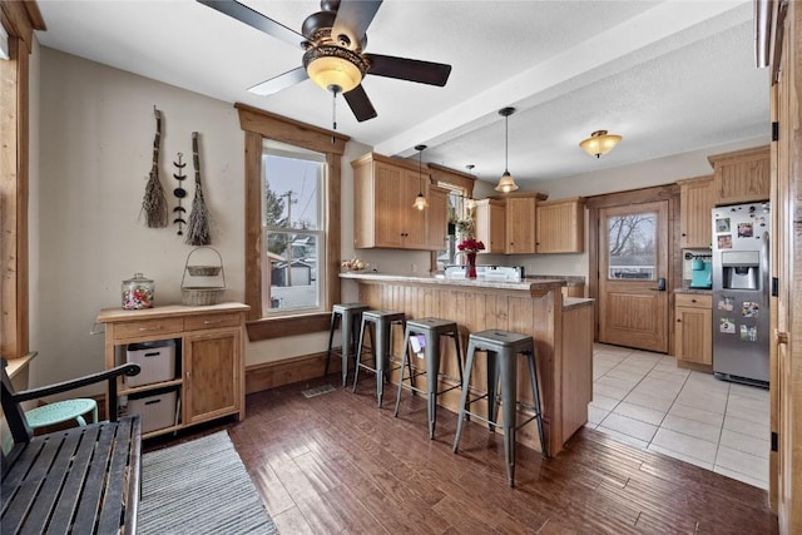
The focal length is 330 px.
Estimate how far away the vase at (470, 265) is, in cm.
284.8
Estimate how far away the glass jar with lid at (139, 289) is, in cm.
244.7
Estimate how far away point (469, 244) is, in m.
2.799
